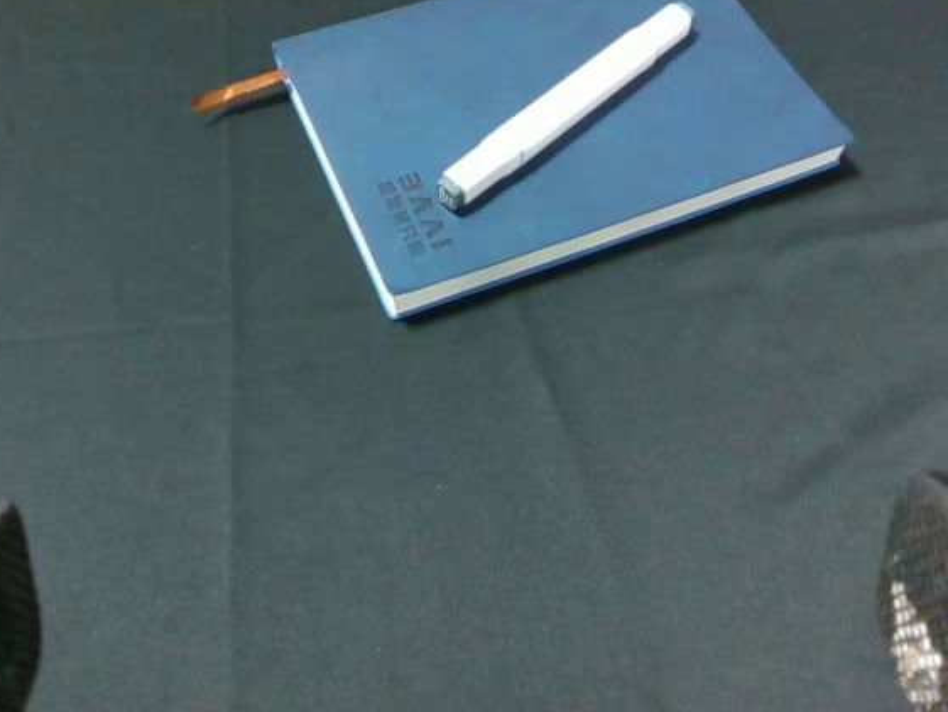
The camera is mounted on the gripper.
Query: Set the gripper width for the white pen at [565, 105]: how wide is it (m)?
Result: ~0.019 m
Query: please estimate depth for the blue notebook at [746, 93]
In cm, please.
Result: ~44.1 cm
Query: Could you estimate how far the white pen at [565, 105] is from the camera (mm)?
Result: ~424 mm
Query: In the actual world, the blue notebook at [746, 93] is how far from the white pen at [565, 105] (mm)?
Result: ~82 mm
